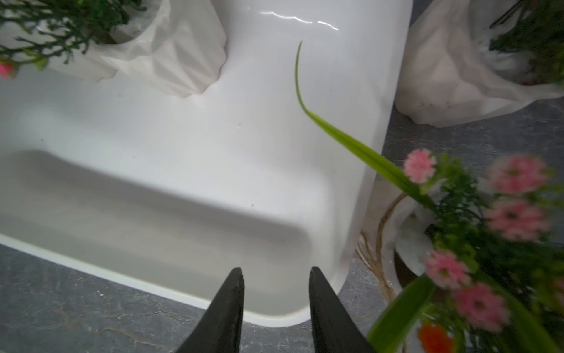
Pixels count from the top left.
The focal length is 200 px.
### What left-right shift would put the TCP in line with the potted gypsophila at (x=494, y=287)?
5.9 centimeters right

